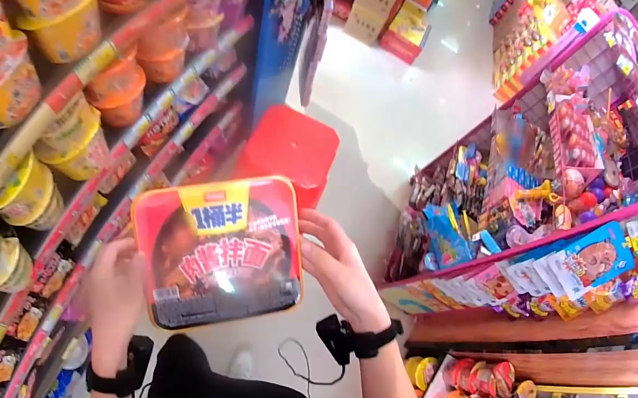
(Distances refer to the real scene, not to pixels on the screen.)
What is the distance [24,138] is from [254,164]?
73.2 centimetres

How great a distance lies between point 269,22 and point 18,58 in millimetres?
752

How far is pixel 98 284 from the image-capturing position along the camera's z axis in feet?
0.955

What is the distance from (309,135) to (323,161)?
10.4 cm

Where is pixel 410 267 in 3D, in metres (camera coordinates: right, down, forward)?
(0.400, 0.278, 1.403)

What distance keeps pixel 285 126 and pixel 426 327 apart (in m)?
1.081

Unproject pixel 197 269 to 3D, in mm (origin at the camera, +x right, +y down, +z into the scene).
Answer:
(-141, 81, 370)

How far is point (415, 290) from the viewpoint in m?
1.213

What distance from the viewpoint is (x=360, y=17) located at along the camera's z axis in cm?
197.3

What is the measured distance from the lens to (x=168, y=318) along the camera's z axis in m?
0.358

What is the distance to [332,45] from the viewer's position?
225.0cm

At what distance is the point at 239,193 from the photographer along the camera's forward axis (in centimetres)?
39.3

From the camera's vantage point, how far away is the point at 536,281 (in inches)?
27.16

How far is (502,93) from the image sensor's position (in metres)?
2.274

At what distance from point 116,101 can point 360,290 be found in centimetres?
58.3

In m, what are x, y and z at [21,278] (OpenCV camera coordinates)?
(-0.556, 0.130, 0.445)

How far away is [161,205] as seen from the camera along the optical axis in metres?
0.352
